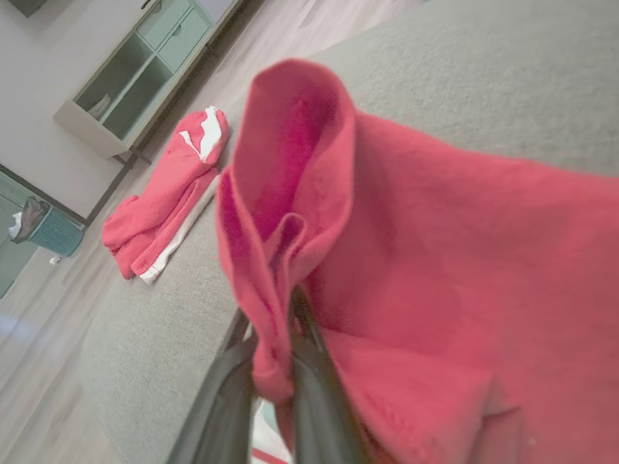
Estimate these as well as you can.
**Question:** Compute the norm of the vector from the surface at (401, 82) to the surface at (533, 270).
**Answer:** 0.186 m

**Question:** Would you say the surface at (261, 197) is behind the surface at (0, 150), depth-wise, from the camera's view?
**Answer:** Nope

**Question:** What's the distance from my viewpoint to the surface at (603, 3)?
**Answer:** 0.198 m

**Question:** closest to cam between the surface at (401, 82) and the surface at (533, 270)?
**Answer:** The surface at (533, 270)

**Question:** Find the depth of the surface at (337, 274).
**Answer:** 0.125 m

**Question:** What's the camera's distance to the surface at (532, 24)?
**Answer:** 0.220 m

